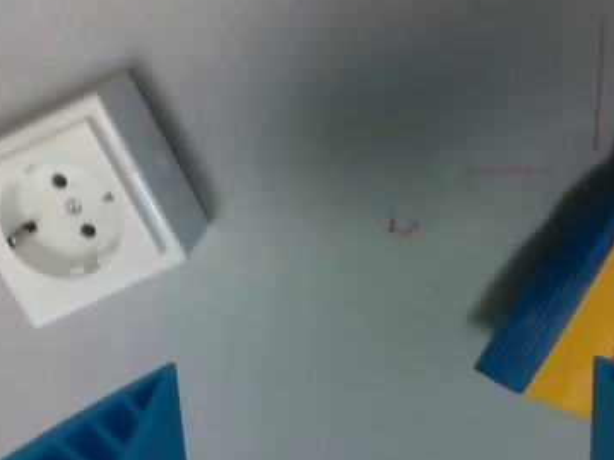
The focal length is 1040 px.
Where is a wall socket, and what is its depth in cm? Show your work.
Position in the image: (81, 206)
Edge pixels: (33, 122), (122, 288)
Apparent span = sqrt((122 - 33)**2 + (288 - 122)**2) = 188 px
Actual span ~ 6.1 cm
Distance from the camera = focal length * actual span / apparent span = 1040 * 6.1 / 188 = 33.7 cm
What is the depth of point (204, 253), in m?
0.403
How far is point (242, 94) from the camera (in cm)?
38.0
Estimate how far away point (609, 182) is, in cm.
39.5
